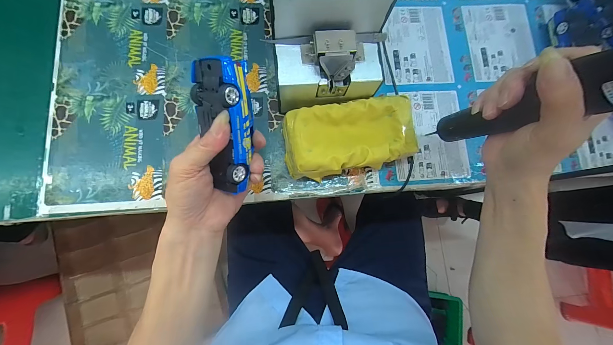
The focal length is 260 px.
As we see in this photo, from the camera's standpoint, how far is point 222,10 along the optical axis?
0.387 m

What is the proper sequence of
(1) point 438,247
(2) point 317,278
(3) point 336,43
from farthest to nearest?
(1) point 438,247 → (2) point 317,278 → (3) point 336,43

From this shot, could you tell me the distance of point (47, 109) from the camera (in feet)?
1.121

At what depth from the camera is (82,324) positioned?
2.799 feet

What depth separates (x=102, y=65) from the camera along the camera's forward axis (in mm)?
358

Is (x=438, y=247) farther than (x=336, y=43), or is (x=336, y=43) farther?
(x=438, y=247)

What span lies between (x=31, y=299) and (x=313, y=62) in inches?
43.00

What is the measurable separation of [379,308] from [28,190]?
1.739 ft

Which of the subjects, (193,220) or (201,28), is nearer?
(193,220)

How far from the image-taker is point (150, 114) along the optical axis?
1.153ft

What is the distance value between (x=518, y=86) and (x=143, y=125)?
1.380 ft

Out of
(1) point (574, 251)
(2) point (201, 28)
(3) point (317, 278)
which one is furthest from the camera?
(1) point (574, 251)

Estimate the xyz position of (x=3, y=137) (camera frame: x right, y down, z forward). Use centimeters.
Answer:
(-38.8, -4.5, 33.2)

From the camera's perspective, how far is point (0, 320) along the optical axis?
70.8 centimetres

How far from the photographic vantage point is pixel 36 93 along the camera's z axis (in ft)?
1.131

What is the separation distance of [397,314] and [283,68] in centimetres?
42.3

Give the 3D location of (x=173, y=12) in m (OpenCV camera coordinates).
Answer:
(-0.196, -0.236, 0.382)

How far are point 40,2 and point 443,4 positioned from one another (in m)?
0.602

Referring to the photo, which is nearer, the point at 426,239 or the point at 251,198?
the point at 251,198

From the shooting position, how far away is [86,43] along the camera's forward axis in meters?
0.362

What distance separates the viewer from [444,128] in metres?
0.316

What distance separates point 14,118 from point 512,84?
0.573 metres

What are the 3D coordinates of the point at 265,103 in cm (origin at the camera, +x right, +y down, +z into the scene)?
(-5.8, -9.8, 36.8)
